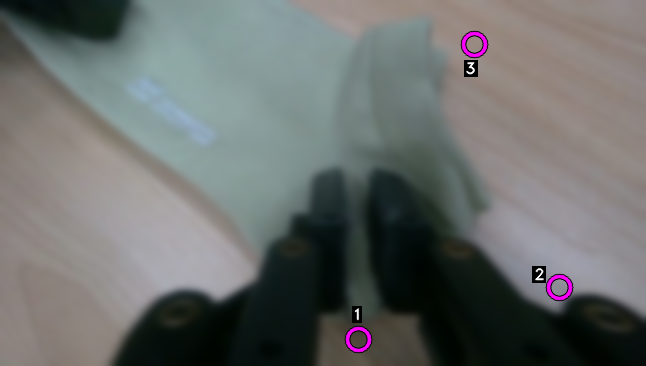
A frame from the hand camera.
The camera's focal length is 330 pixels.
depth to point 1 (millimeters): 103
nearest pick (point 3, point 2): point 2
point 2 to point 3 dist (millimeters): 93
